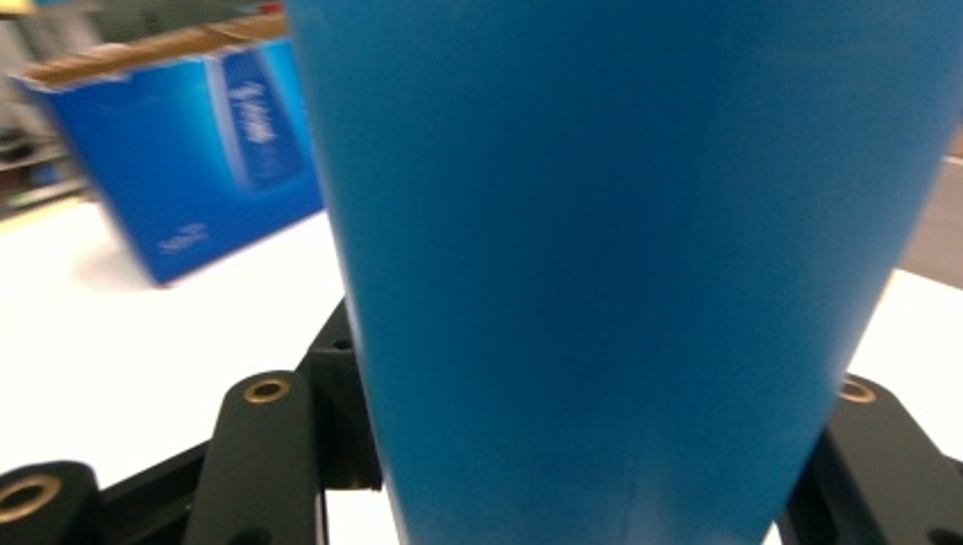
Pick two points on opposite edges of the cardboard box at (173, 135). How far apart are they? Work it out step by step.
Actual size ≈ 19.5 cm
Opposite edges: (146, 39), (208, 259)
Size in pixels = √((208 − 146)² + (259 − 39)²) = 229 px
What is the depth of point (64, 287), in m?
0.429
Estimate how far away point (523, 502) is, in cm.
6.0
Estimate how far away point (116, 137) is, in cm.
34.6
